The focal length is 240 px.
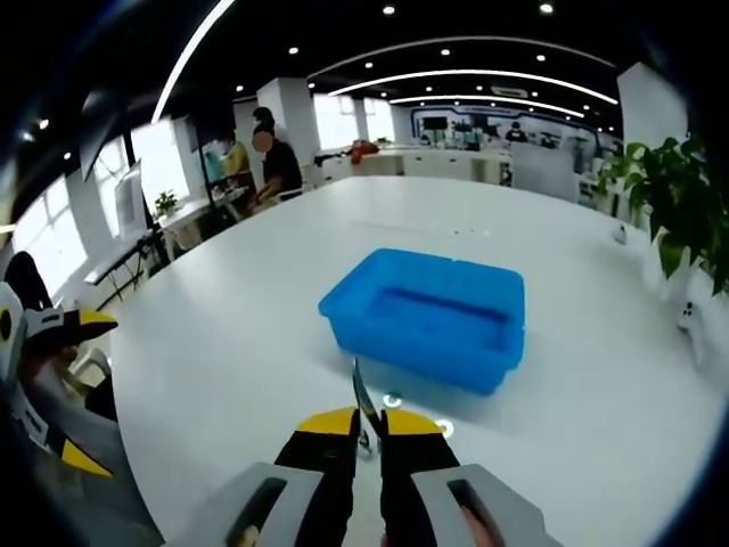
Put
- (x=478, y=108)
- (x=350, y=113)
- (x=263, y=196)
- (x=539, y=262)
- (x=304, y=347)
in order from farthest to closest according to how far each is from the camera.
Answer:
(x=350, y=113) > (x=478, y=108) > (x=263, y=196) > (x=539, y=262) > (x=304, y=347)

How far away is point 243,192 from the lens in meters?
1.916

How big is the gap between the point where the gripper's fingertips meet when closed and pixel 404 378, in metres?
0.073

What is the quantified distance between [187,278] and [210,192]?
1387 mm

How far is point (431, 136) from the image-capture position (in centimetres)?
452.3

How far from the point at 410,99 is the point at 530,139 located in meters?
3.114

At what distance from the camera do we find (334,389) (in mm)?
191

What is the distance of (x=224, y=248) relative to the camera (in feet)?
1.710

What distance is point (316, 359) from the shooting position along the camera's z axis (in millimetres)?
220

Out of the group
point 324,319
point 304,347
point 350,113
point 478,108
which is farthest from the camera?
point 350,113

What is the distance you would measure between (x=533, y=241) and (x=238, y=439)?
52.6cm

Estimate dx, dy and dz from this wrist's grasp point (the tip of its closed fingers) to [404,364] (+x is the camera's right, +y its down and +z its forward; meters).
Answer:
(0.027, -0.001, 0.067)

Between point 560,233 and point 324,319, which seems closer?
point 324,319

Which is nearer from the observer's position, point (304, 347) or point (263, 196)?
point (304, 347)

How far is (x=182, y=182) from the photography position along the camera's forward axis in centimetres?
301.2

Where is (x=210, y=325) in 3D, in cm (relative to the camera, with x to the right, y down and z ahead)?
(-21.6, 4.8, 27.8)

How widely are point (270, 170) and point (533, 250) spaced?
2.049 metres

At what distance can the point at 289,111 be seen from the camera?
2.920m

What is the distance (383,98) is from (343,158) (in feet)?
12.599

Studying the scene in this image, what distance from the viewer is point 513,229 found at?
0.420 meters

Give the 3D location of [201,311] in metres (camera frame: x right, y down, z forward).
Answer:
(-0.258, 0.033, 0.308)

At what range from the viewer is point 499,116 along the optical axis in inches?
142.32

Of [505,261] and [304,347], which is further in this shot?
[505,261]

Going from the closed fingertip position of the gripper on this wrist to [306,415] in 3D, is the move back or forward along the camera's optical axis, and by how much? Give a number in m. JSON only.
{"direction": "forward", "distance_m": 0.046}

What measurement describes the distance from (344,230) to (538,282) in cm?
37.0

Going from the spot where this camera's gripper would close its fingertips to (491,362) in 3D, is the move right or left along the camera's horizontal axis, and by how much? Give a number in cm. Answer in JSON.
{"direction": "right", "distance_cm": 7.8}

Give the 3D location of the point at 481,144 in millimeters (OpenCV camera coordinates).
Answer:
(2513, -3239, 4164)
